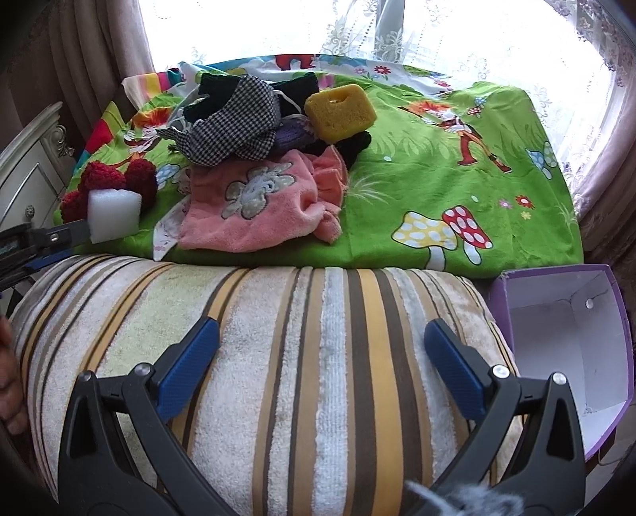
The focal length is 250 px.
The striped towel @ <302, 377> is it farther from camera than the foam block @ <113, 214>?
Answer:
no
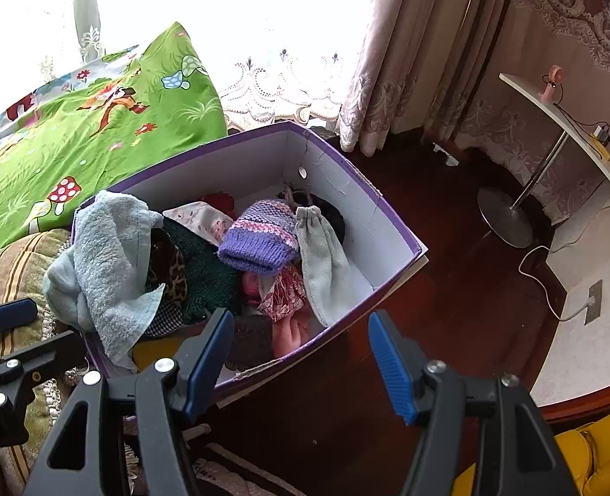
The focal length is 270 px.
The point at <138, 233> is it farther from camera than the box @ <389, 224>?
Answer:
no
